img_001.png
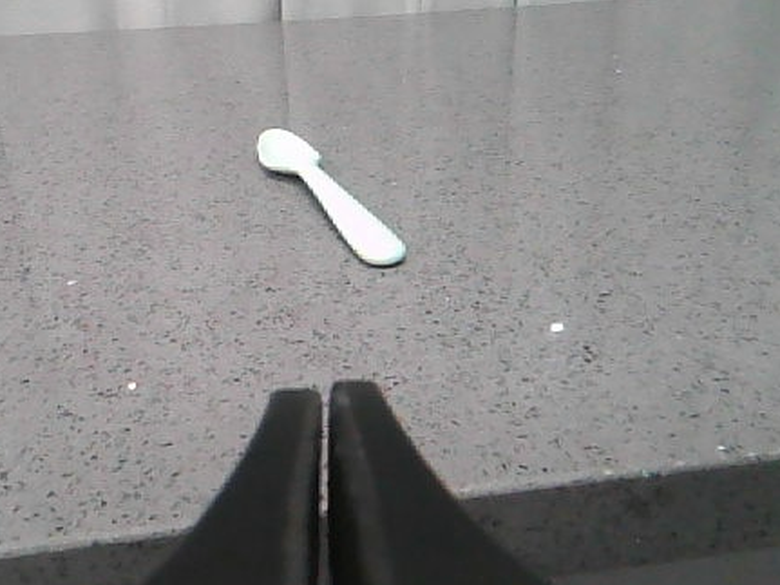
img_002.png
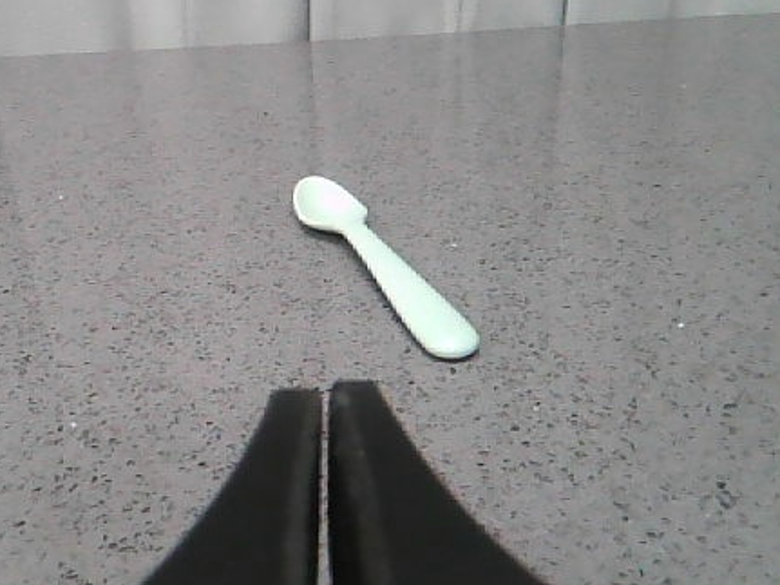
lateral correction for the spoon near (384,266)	right
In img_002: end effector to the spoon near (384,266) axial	23.9 cm
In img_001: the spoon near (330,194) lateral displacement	right by 1.2 cm
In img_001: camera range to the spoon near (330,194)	44.1 cm
